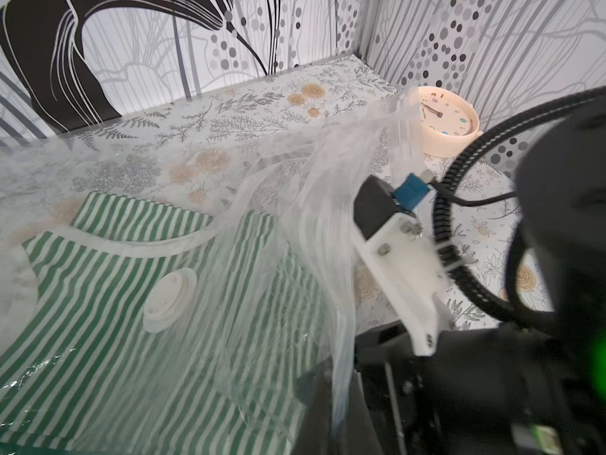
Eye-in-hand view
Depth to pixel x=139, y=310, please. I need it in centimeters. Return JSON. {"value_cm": 26.1}
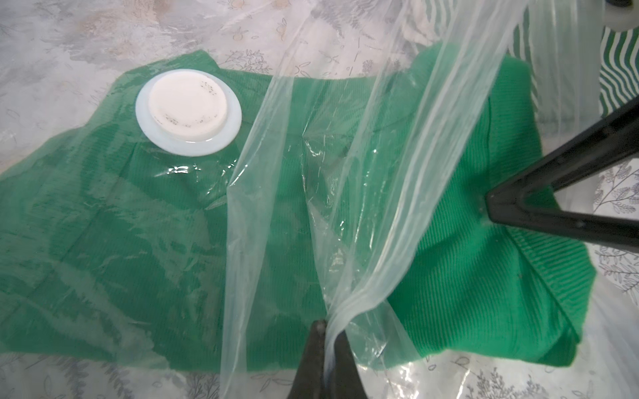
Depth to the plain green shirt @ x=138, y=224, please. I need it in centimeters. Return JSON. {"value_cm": 12.3}
